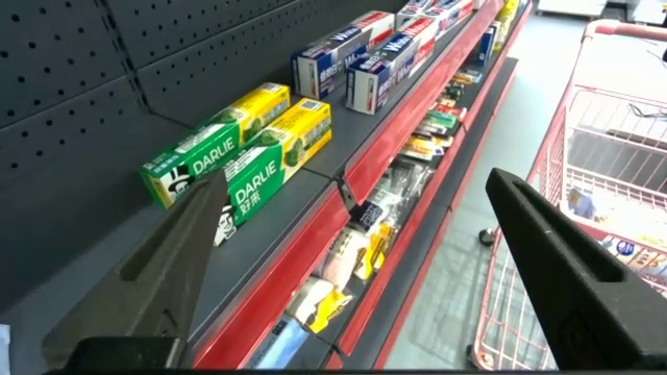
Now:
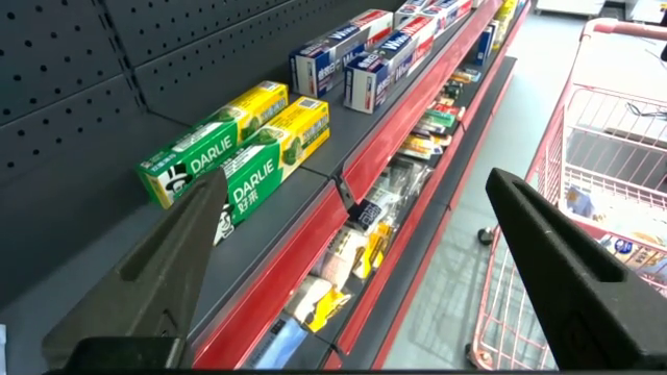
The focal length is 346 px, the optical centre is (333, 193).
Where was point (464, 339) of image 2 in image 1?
[465, 340]
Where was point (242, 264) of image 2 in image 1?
[244, 265]
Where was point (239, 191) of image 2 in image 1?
[241, 192]
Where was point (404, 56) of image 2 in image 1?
[406, 58]
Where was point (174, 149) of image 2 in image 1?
[177, 150]
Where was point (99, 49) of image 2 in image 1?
[102, 51]
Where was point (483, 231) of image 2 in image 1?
[484, 232]
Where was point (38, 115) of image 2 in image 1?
[41, 116]
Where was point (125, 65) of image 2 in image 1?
[128, 66]
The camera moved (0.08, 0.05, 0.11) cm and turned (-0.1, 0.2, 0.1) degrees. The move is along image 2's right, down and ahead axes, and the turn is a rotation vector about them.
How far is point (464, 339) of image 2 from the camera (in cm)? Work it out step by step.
In image 1: (465, 340)
Lens distortion: small
Without the rotation = (465, 340) rotated by (0.1, -0.2, -0.1) degrees = (464, 339)
Shift in x = 464 - 464 = 0 px, too small to triangulate
Estimated depth ≈ 120.1 cm
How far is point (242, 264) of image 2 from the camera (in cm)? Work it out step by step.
In image 1: (244, 265)
Lens distortion: small
Without the rotation = (244, 265) rotated by (0.1, -0.2, -0.1) degrees = (243, 265)
Shift in x = 243 - 242 = 1 px, too small to triangulate
Estimated depth ≈ 28.5 cm
